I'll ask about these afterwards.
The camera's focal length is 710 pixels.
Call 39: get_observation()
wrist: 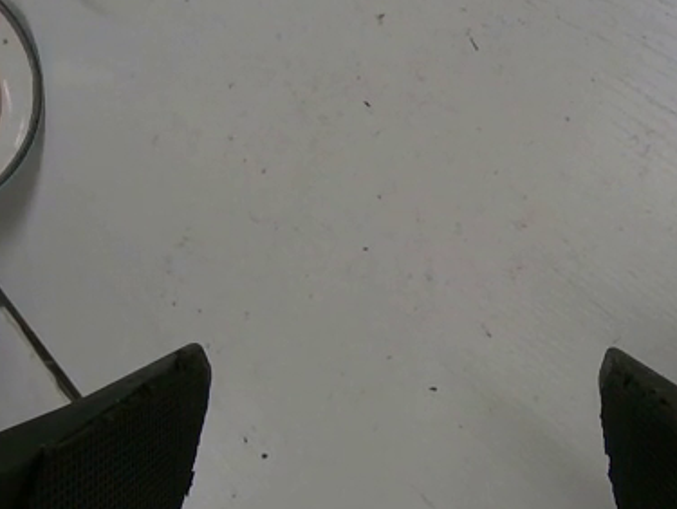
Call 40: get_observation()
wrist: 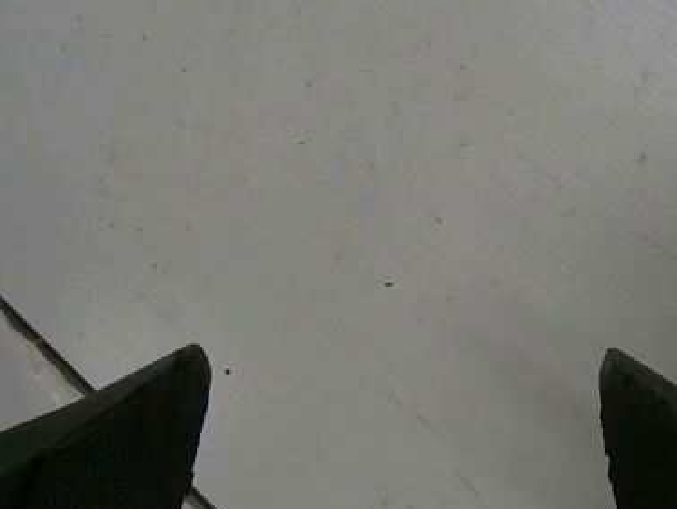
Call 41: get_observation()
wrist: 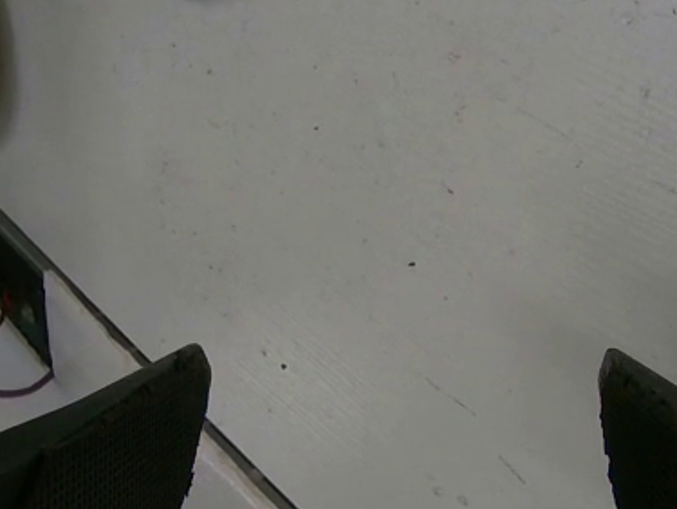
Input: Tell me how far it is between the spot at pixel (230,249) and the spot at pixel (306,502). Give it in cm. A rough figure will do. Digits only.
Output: 16
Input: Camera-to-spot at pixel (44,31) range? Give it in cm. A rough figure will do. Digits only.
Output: 52
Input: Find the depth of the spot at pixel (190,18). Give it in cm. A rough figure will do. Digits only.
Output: 39
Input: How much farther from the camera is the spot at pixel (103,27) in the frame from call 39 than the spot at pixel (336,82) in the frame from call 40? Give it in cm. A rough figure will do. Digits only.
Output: 18
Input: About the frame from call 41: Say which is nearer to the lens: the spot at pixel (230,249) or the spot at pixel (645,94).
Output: spot at pixel (645,94)
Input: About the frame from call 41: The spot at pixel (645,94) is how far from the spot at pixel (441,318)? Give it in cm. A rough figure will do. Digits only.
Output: 13
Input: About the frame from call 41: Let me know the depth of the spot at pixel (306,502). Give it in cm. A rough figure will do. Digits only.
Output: 43
